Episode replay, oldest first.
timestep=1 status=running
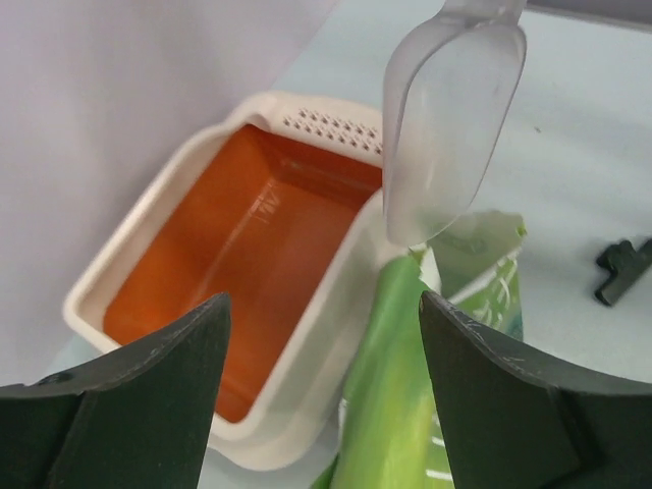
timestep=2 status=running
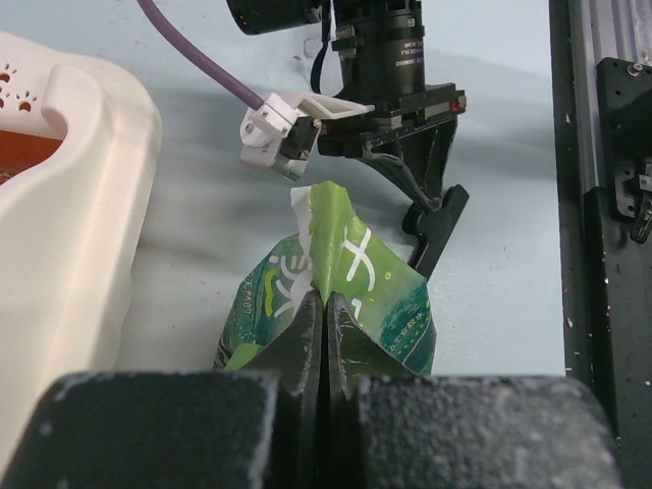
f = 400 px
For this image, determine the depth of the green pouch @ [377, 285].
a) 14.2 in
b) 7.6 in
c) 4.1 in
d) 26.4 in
b
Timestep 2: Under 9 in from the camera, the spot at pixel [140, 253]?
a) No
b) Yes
a
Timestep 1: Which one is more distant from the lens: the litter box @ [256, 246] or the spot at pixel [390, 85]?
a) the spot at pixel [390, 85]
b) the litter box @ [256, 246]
b
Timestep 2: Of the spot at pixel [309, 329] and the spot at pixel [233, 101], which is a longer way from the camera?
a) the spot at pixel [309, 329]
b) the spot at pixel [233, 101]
b
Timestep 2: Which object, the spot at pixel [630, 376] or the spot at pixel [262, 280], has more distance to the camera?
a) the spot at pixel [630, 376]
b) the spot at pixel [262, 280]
a
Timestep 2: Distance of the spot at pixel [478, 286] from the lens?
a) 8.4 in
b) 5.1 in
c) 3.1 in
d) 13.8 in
d
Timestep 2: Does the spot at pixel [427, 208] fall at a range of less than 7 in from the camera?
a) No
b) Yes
a
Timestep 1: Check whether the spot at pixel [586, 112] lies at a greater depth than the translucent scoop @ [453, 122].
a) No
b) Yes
b
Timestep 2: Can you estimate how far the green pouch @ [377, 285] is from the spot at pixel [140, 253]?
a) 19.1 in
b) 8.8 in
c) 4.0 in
b
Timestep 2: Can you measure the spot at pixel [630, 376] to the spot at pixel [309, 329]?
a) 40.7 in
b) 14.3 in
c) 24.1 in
b
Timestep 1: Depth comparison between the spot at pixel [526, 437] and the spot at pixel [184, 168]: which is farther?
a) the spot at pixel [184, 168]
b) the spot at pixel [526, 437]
a
